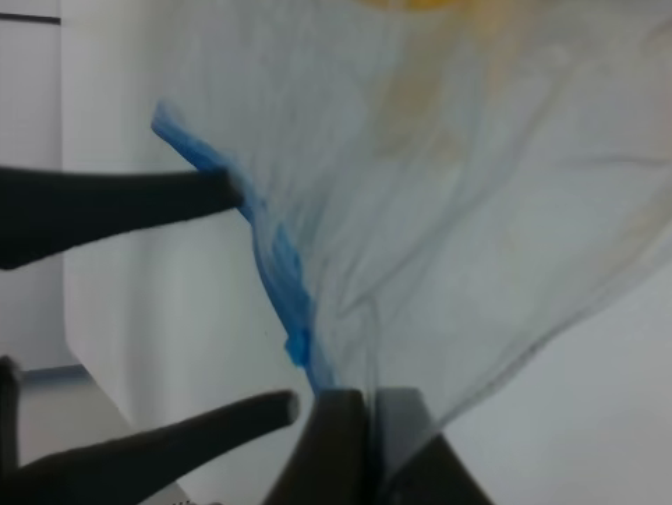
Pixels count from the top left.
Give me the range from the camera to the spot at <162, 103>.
Roughly 22.5in.
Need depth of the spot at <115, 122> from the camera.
26.5in or so.
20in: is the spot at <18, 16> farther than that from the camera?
Yes
